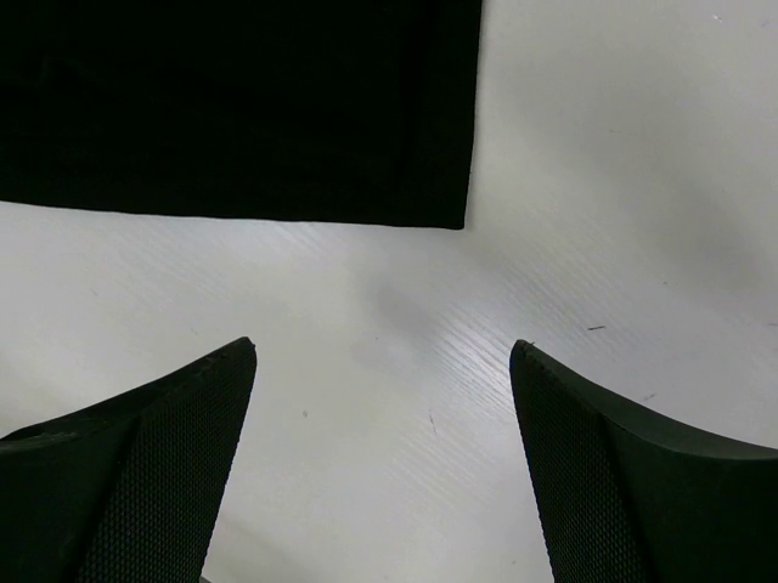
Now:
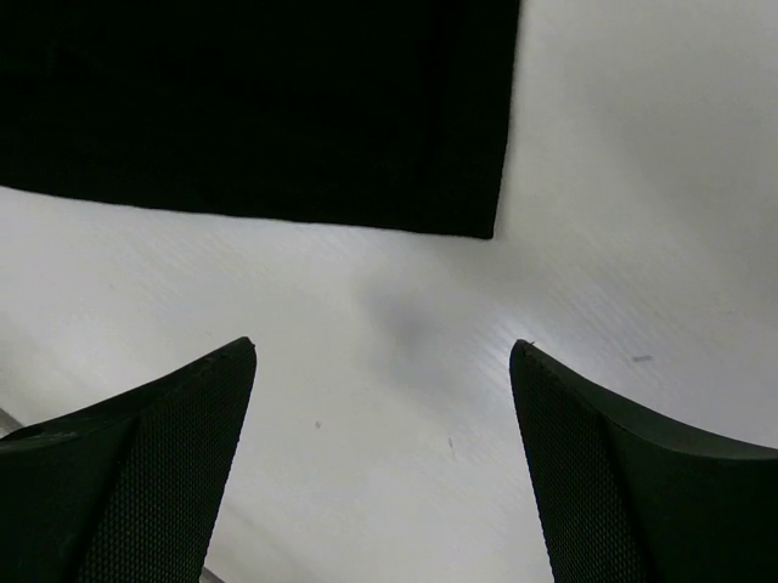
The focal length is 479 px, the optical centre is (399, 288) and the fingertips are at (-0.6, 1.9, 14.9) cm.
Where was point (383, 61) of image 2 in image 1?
[364, 71]
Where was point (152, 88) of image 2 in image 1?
[143, 98]
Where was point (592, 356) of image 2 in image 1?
[553, 329]
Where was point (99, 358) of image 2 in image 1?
[79, 365]
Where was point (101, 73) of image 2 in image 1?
[93, 84]
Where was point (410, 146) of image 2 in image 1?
[389, 147]
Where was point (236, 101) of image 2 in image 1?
[226, 109]
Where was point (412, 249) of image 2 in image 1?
[393, 242]
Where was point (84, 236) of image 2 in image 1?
[67, 243]
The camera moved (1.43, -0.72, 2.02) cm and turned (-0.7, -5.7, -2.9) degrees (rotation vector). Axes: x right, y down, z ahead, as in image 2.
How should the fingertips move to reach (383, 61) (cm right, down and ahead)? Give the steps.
Match in image 1: (364, 71)
Lens distortion: small
Without the rotation = (364, 71) rotated by (0.7, 5.7, 2.9) degrees = (423, 64)
Disparity in x = 423 - 383 = 40 px
Pixels from centre = 423 - 399 = 24 px
Depth = (focal length * move right - pixels from centre * move ahead) / disparity = (479 * 1.43 - 24 * 2.02) / 40 = (684.97 - 48.48) / 40 = 636.49 / 40 = 15.9 cm
Right of the camera = (x - centre x) * depth / focal length = (383 - 399) * 15.9 / 479 = -0.5 cm
Down from the camera = (y - centre y) * depth / focal length = (61 - 288) * 15.9 / 479 = -7.5 cm
Offset = (right, down, depth) - fingertips = (-0.5, -7.5, 15.9) - (-0.6, 1.9, 14.9) = (0.1, -9.4, 1.0) cm
Between the fingers? no
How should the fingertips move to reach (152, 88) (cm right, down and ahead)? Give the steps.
Match in image 1: (143, 98)
Lens distortion: small
Without the rotation = (143, 98) rotated by (0.7, 5.7, 2.9) degrees = (210, 89)
Disparity in x = 210 - 152 = 58 px
Pixels from centre = 210 - 399 = -189 px
Depth = (focal length * move right - pixels from centre * move ahead) / disparity = (479 * 1.43 - (-189) * 2.02) / 58 = (684.97 - (-381.78)) / 58 = 1066.75 / 58 = 18.4 cm
Right of the camera ~ -9.6 cm
Down from the camera ~ -7.8 cm
Offset = (right, down, depth) - fingertips = (-9.6, -7.8, 18.4) - (-0.6, 1.9, 14.9) = (-9.0, -9.7, 3.5) cm
Between the fingers? no
